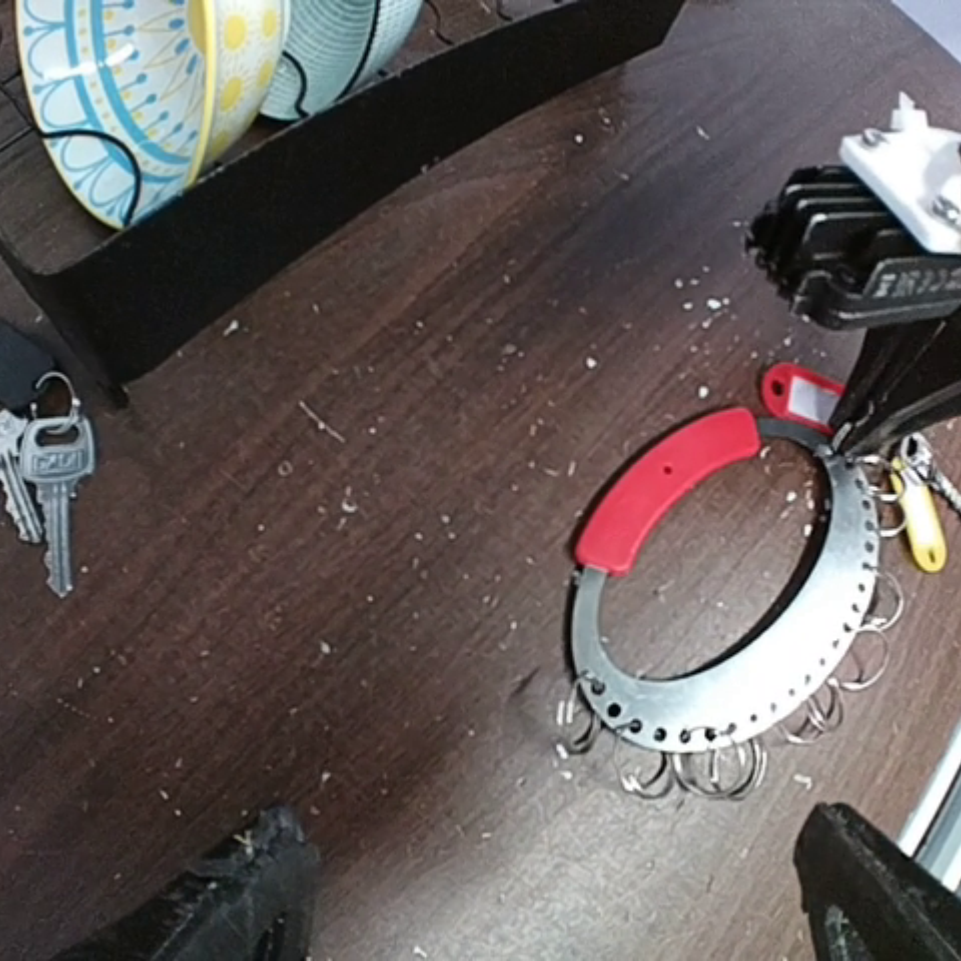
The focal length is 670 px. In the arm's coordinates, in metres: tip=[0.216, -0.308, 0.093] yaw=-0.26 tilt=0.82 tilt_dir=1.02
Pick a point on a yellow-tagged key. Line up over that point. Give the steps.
Yellow-tagged key: at (917, 505)
Spot straight below the gripper: (472, 795)
Error right in the picture ≈ 0.172 m
Error up in the picture ≈ 0.096 m
Picture right, in the arm's axes = (cos(yaw), sin(yaw)) = (cos(-0.26), sin(-0.26)) = (0.966, -0.257)
Picture up, in the arm's axes = (-sin(yaw), cos(yaw)) = (0.257, 0.966)
Move = error right × picture right + error up × picture up = 0.172 × (0.966, -0.257) + 0.096 × (0.257, 0.966) = (0.191, 0.049) m
Target = tip + move = (0.216, -0.308) + (0.191, 0.049) = (0.407, -0.259) m
Distance to move = √(0.191² + 0.049²) = 0.197 m
Lined up already (within 0.02 m)? 0.197 ≥ 0.02, so no
